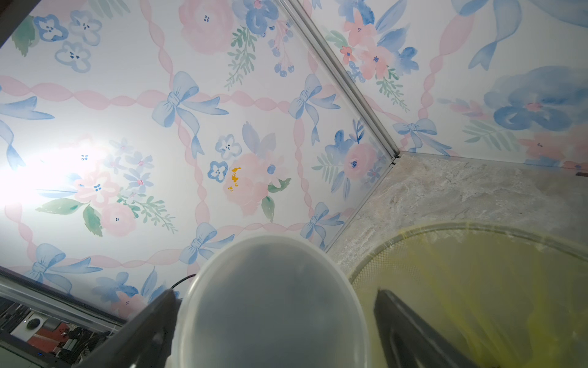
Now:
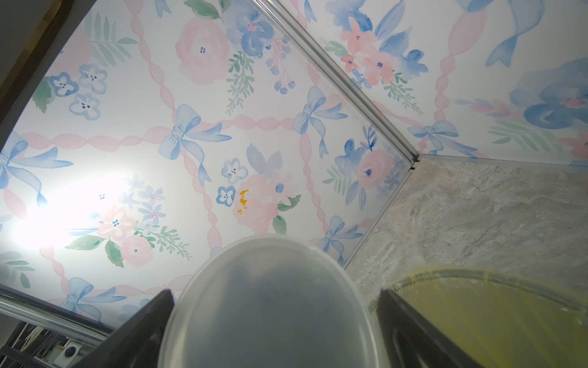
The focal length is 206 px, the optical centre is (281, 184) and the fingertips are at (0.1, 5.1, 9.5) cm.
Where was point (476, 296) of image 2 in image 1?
[458, 243]
